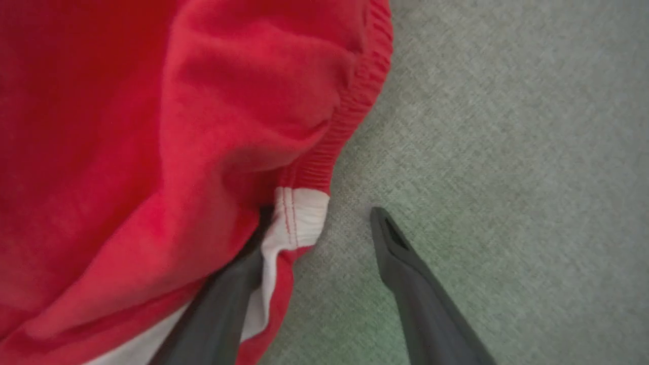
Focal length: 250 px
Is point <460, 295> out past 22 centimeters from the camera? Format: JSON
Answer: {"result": false}
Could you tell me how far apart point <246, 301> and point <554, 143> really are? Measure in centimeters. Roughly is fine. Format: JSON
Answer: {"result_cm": 14}
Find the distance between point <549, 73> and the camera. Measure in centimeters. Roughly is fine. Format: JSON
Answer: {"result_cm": 11}
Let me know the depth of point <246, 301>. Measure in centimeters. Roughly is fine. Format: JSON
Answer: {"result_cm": 8}
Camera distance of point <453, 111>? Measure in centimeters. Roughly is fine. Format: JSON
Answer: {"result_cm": 10}
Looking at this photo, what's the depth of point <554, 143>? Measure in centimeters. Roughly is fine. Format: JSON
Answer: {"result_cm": 11}
